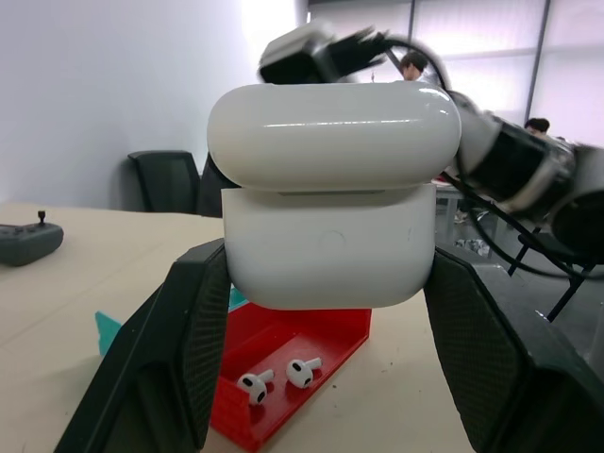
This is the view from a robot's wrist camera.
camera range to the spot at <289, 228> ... 9 cm
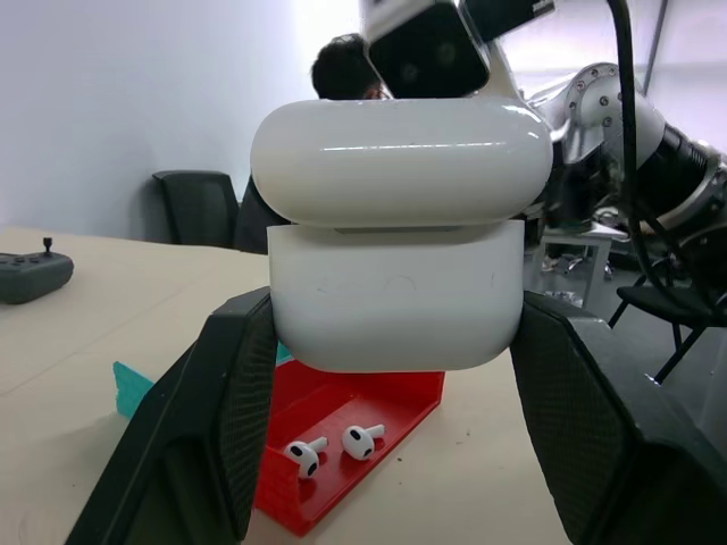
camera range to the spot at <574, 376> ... 7 cm
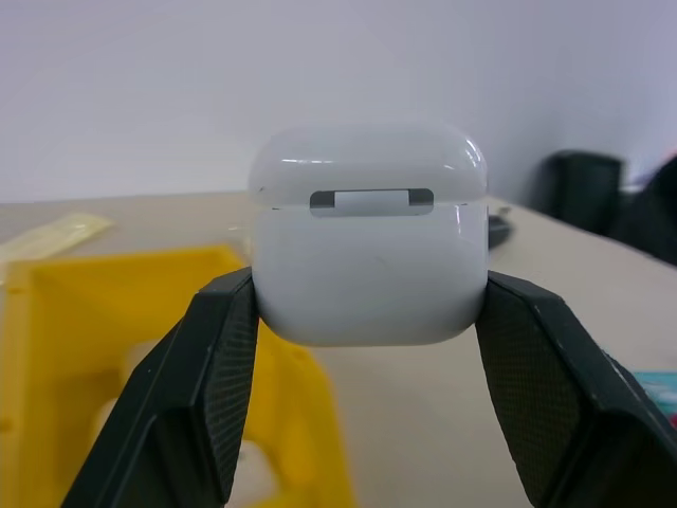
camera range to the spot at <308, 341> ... 9 cm
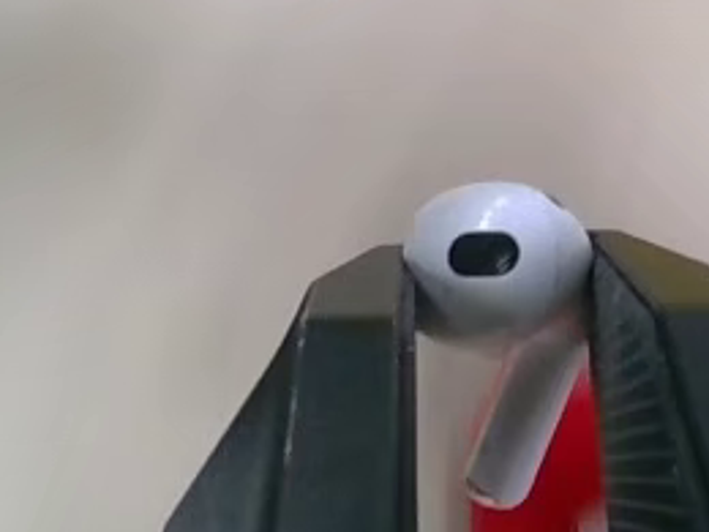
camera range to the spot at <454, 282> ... 10 cm
